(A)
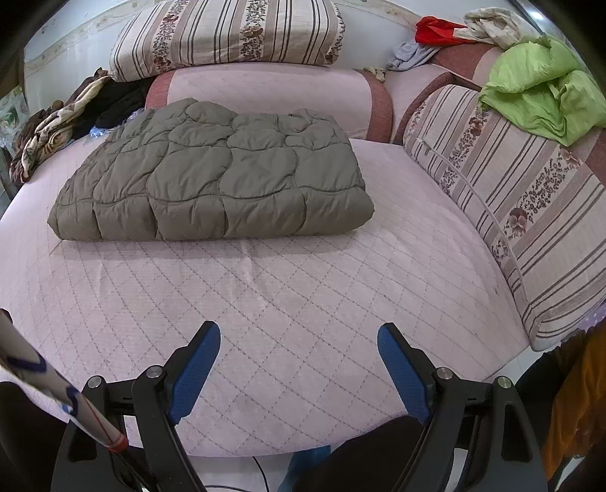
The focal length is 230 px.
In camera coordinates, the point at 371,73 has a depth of 0.666 m.
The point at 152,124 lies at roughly 0.310 m from the camera.
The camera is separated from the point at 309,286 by 0.293 m.
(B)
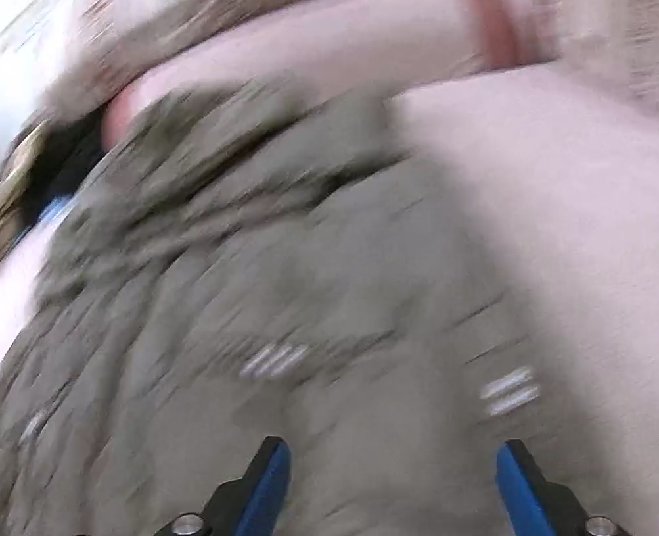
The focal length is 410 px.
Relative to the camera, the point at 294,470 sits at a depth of 0.168 m.
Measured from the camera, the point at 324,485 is 0.154 m away.
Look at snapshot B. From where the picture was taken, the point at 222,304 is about 0.259 m away.
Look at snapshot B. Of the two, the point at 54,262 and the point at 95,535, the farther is the point at 54,262.
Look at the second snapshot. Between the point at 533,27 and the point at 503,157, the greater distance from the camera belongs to the point at 533,27.
